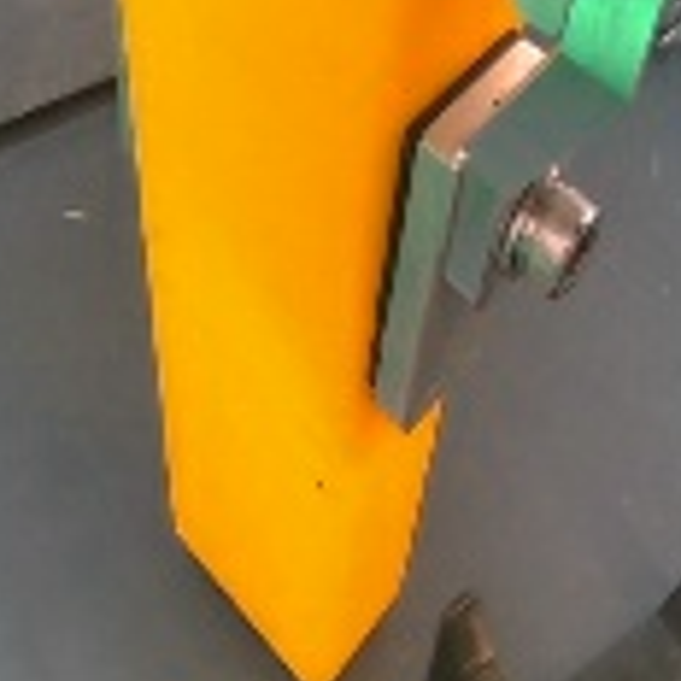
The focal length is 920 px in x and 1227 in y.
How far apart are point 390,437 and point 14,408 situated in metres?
0.128

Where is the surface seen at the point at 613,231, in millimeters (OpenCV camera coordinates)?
(84, -25, 298)

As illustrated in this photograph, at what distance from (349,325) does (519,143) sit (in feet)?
0.114

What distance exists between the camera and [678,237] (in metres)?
0.299

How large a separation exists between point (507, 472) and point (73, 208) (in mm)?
147

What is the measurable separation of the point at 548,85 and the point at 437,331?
0.033m

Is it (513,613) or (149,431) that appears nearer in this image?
(513,613)

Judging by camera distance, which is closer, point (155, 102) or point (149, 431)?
point (155, 102)

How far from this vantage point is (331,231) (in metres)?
0.124

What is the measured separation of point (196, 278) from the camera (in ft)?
0.508

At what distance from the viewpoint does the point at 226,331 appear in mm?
156

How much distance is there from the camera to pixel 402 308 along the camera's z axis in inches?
5.09

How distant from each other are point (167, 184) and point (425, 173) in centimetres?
5.0

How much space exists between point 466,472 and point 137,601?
9.0cm

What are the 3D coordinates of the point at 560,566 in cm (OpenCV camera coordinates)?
(5.4, 4.2, 23.5)

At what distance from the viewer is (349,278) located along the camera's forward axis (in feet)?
0.420

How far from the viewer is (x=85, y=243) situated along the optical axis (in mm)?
281

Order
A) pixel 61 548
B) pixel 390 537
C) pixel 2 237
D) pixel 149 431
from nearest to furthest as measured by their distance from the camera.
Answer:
pixel 390 537, pixel 61 548, pixel 149 431, pixel 2 237

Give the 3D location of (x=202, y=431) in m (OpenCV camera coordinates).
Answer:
(-0.028, 0.014, 0.182)

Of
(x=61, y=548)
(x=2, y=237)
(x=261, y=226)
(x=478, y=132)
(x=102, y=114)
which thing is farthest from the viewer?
(x=102, y=114)

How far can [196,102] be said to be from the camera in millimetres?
131

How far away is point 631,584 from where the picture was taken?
0.233 meters
